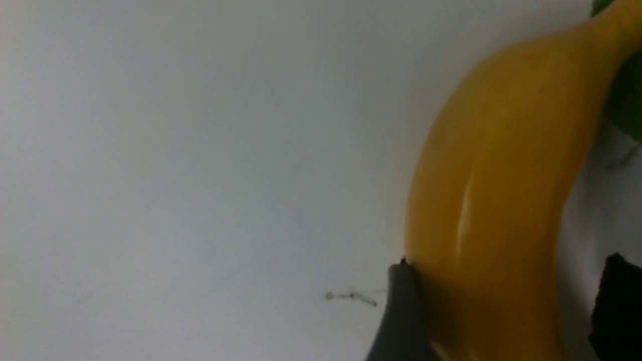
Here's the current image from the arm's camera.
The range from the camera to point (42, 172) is 14.2 centimeters.
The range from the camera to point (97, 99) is 13.8 centimeters.
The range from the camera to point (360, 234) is 14.5 centimeters.
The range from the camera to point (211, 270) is 14.8 centimeters.
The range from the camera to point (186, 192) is 14.3 centimeters.
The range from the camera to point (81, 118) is 13.9 centimeters.
